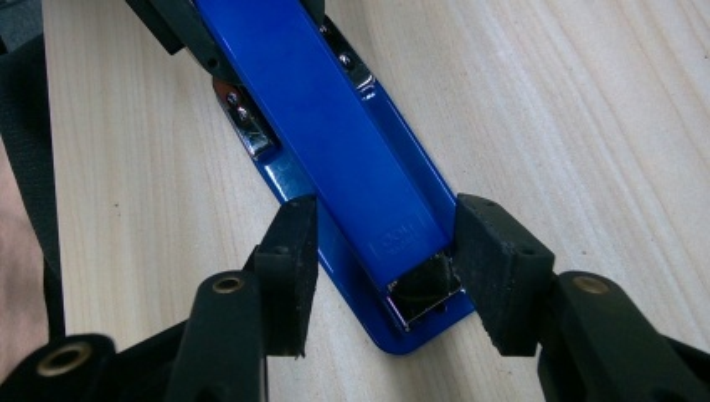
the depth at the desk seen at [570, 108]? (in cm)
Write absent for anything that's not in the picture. 13.4 cm
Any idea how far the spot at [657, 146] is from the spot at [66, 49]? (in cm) 26.1 cm
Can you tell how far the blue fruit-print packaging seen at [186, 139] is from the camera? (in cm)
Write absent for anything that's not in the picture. absent
